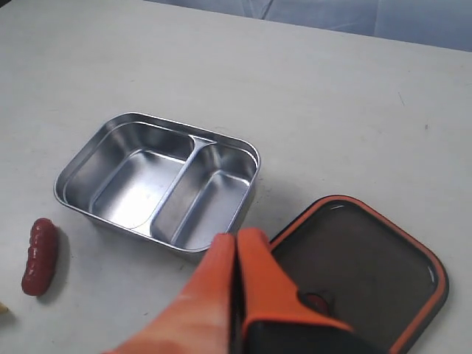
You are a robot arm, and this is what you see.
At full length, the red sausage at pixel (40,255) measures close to 0.088 m.
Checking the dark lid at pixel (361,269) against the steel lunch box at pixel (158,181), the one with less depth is the dark lid.
